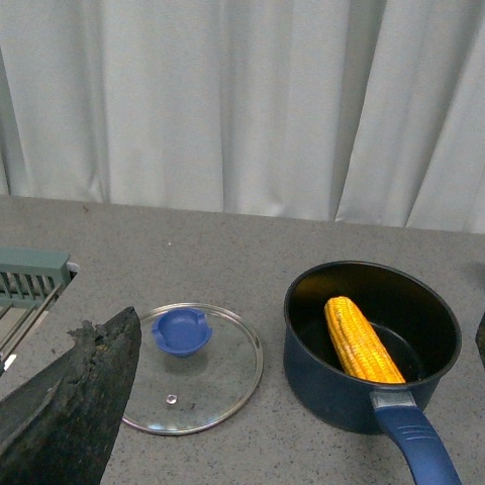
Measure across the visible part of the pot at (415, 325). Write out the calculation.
Actual size ≈ 15.2 cm
Edges: (285, 372), (446, 372)
Size in the image = 446 - 285 = 161 px
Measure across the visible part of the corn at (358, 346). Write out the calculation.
Actual size ≈ 4.5 cm
Edges: (339, 358), (376, 335)
Size in the image = sqrt((376 - 339)^2 + (358 - 335)^2) = 44 px
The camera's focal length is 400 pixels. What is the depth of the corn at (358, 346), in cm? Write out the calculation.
Distance = focal length * actual size / size in the image = 400 * 4.5 / 44 = 40.9 cm
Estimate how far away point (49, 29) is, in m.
0.567
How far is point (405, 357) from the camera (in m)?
0.456
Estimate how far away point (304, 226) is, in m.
0.696
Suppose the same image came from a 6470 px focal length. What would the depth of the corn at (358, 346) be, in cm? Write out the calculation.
Distance = focal length * actual size / size in the image = 6470 * 4.5 / 44 = 661.7 cm
